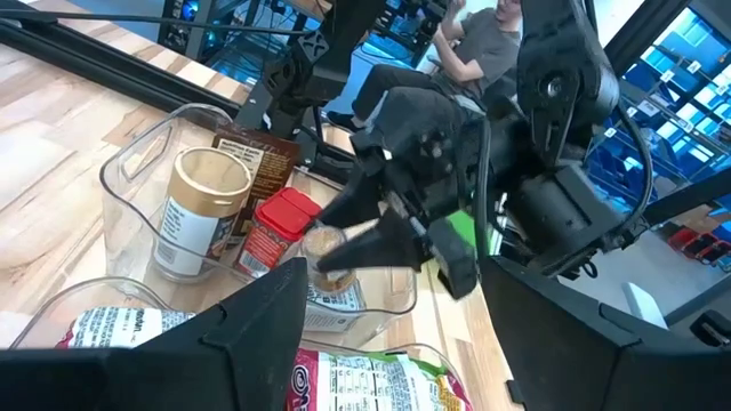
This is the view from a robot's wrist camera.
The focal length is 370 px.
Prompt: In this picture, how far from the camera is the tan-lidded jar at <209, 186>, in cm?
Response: 29.0 centimetres

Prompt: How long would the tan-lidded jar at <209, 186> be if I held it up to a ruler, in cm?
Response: 11.9 centimetres

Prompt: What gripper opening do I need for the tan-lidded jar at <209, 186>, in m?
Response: 0.053 metres

